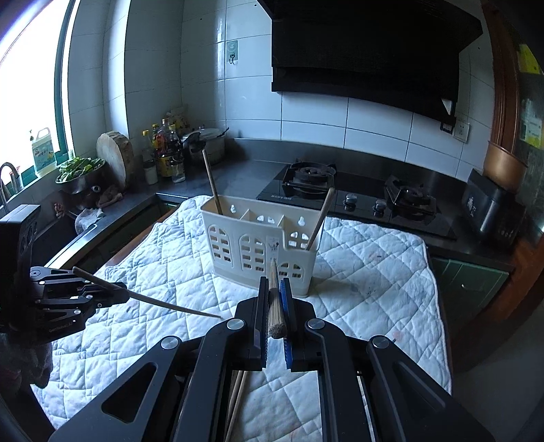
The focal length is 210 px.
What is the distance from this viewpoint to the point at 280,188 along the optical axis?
790 millimetres

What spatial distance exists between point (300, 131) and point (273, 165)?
0.227m

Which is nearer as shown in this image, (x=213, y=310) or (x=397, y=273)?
(x=213, y=310)

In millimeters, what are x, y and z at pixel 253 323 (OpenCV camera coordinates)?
(-8, 42, 80)

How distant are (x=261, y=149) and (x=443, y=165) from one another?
0.991 m

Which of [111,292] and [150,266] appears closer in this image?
[111,292]

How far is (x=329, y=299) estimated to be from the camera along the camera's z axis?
34.7 centimetres

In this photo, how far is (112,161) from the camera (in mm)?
717

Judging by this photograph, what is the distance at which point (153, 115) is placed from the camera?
92.0 centimetres

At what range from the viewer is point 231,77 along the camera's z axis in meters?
0.939

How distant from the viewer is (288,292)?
4.08 inches

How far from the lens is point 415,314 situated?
29.6 centimetres

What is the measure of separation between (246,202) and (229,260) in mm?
105

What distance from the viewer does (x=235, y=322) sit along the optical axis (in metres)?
0.077

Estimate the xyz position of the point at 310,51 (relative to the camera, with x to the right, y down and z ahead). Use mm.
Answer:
(167, -748, 695)

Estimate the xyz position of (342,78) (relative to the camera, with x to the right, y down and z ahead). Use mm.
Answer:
(312, -634, 741)

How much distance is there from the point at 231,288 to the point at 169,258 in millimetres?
178

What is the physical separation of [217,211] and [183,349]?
31.4 centimetres

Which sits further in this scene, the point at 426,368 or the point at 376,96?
the point at 376,96

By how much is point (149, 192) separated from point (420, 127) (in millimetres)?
1289

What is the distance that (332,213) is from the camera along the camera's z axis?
65.4 centimetres

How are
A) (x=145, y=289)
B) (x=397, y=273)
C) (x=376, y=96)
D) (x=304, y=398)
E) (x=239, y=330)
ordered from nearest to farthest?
1. (x=239, y=330)
2. (x=304, y=398)
3. (x=145, y=289)
4. (x=397, y=273)
5. (x=376, y=96)

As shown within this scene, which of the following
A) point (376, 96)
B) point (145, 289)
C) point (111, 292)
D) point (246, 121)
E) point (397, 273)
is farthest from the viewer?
point (246, 121)
